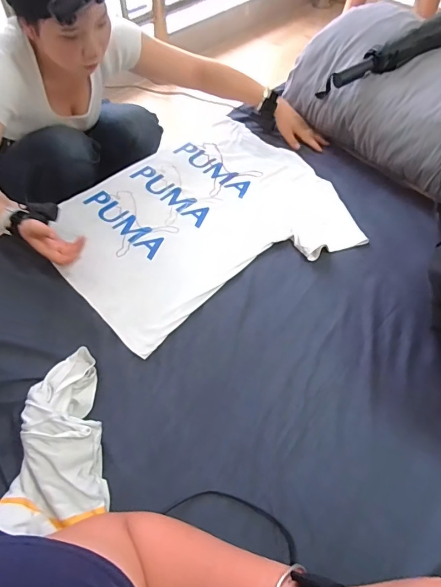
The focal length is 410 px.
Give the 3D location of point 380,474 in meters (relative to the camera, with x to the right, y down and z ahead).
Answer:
(0.248, 0.282, 0.620)

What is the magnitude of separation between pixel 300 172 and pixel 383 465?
0.678 m

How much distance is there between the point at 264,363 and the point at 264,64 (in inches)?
86.66

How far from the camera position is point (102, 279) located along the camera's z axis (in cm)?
81.3

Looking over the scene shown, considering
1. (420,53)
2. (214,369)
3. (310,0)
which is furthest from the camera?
(310,0)

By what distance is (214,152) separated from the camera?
104.7cm

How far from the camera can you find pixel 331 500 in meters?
0.592

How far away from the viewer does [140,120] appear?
108.6cm

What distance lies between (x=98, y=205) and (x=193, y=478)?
63.3 cm

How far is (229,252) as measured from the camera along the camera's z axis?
2.817 ft

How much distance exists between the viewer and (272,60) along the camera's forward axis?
239.6 centimetres

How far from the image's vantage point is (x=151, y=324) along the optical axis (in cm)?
75.9

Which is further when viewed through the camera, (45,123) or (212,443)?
(45,123)

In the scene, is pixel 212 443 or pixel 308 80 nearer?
pixel 212 443

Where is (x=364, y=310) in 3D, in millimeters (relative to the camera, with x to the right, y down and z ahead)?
(272, 35, 781)

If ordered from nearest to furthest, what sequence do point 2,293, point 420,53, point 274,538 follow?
point 274,538 → point 2,293 → point 420,53

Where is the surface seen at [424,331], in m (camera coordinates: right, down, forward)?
(0.375, 0.072, 0.756)

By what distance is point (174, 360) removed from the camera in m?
0.717

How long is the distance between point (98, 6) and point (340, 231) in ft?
2.018

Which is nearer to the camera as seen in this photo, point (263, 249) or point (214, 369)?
point (214, 369)

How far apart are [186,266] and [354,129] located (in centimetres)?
51.6

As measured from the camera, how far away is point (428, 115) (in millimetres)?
887

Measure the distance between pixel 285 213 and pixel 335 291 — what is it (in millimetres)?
219
